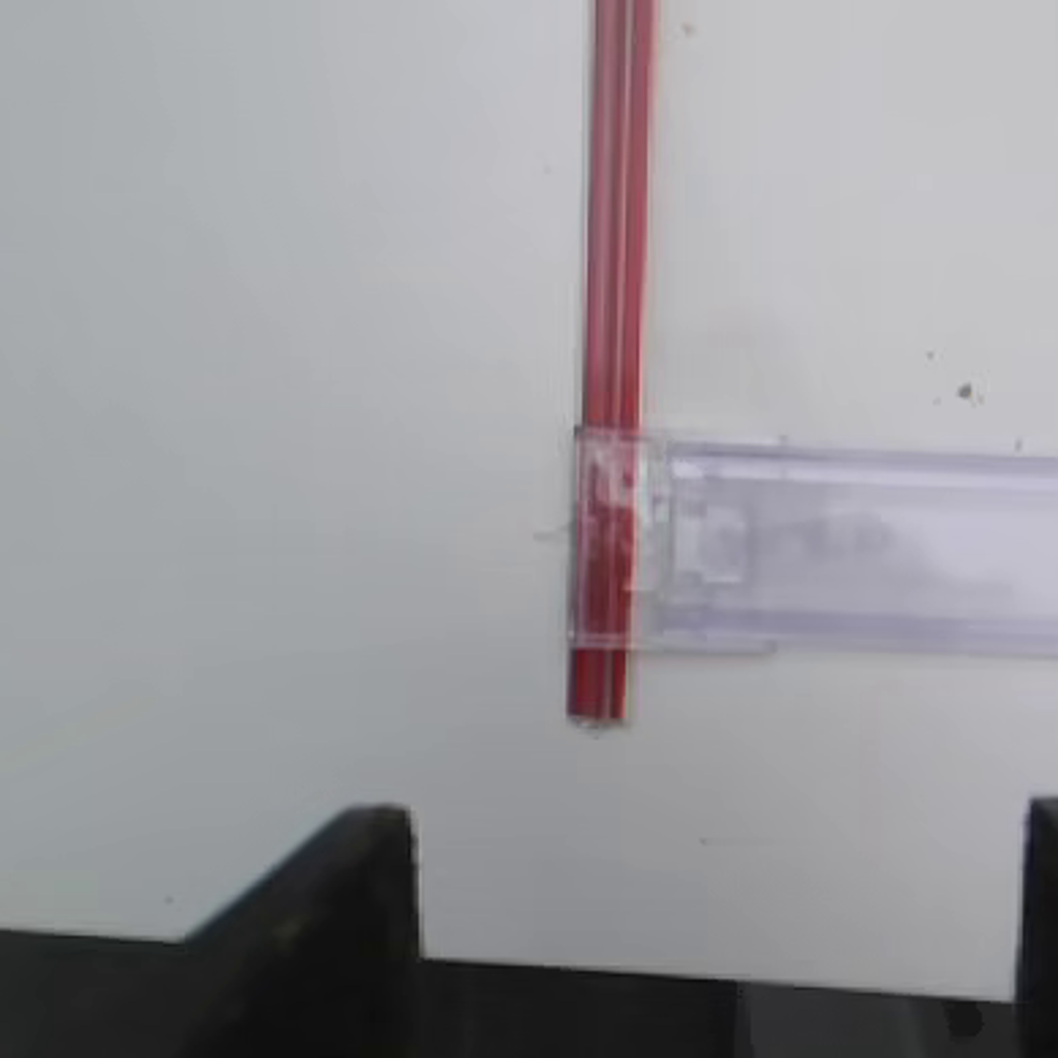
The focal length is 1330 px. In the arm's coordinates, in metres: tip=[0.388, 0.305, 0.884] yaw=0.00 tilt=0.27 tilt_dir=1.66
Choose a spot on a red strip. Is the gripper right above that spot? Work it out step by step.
Red strip: pixel (594, 673)
Where the gripper would land: (725, 671)
Gap right in the picture ≈ -0.024 m
Gap up in the picture ≈ 0.000 m
Picture right, in the arm's axes = (cos(yaw), sin(yaw)) = (cos(0.00), sin(0.00)) = (1.000, 0.000)
Picture up, in the arm's axes = (-sin(yaw), cos(yaw)) = (0.000, 1.000)
Move = gap right * picture right + gap up * picture up = -0.024 * (1.000, 0.000) + 0.000 * (0.000, 1.000) = (-0.024, 0.000) m
Target = tip + move = (0.388, 0.305) + (-0.024, 0.000) = (0.364, 0.305) m
Distance to move = sqrt((-0.024)^2 + 0.000^2) = 0.024 m
Lined up (within 0.02 m)? 0.024 >= 0.02, so no
